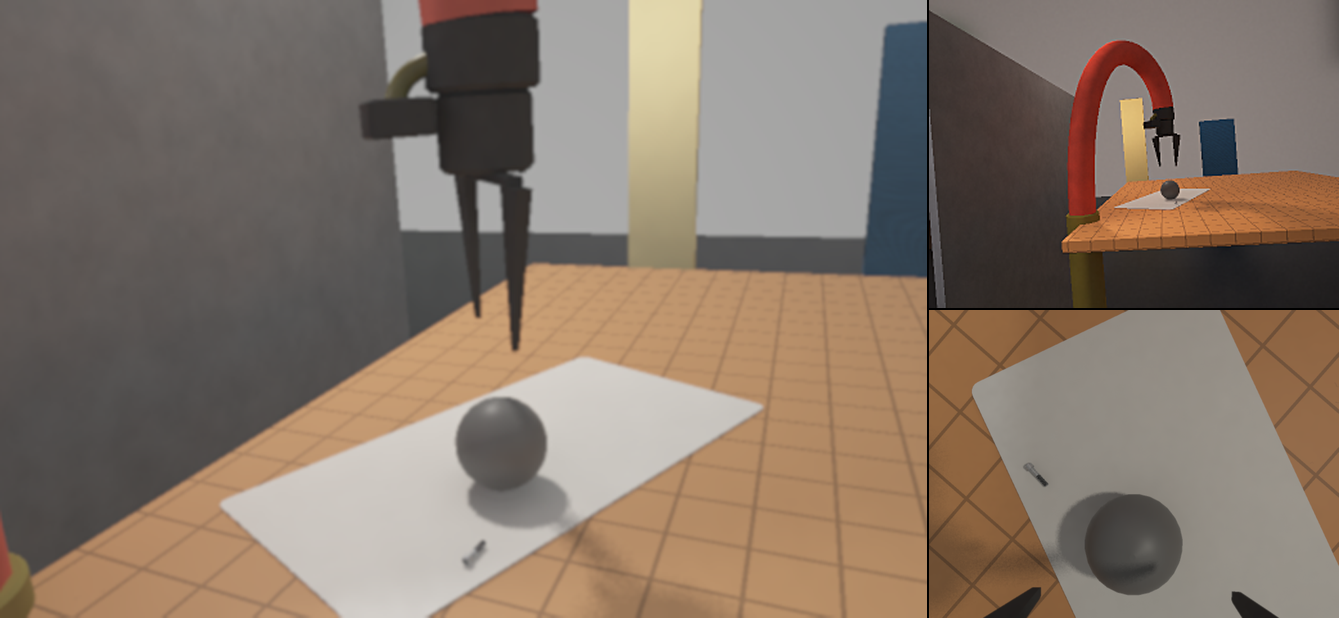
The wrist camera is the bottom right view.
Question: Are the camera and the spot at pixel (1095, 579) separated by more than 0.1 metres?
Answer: Yes

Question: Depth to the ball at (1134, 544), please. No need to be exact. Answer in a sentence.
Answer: Looking through the camera, the ball at (1134, 544) is about 0.18 metres away.

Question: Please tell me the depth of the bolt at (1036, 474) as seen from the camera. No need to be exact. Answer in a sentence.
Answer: The z-distance from the camera to the bolt at (1036, 474) is 0.24 metres.

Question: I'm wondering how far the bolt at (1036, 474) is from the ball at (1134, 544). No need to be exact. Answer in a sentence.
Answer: The distance separating the ball at (1134, 544) and the bolt at (1036, 474) is roughly 0.11 metres.

